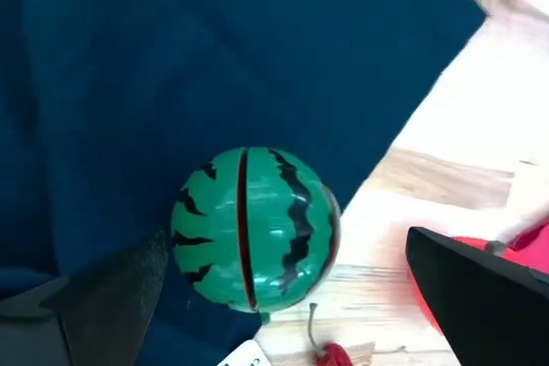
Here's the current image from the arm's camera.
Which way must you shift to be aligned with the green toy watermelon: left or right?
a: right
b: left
b

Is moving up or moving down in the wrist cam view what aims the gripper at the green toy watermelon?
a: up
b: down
a

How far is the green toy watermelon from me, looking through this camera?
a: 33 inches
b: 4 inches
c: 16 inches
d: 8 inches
b

